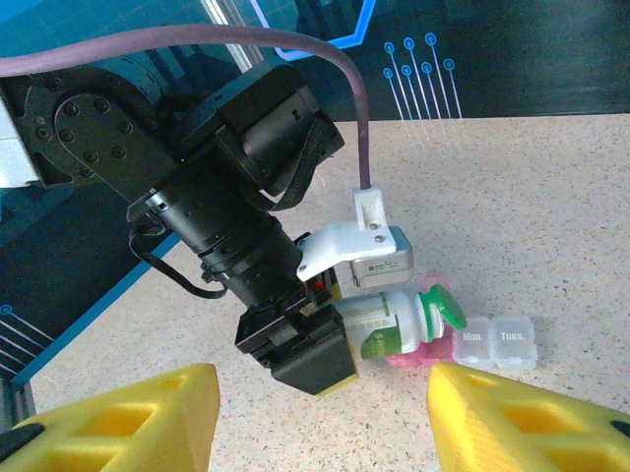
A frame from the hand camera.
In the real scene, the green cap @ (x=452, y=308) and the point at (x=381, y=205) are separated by 95 millimeters, point to point.
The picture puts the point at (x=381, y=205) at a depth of 277 millimeters.
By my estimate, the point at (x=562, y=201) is 389 millimeters from the camera.
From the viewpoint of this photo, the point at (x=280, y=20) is 700 millimeters away.
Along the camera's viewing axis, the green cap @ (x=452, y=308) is 288 millimeters out.
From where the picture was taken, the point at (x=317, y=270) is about 257 millimeters away.
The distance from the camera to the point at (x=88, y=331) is 632 millimeters.
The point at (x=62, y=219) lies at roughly 655 millimeters from the camera.
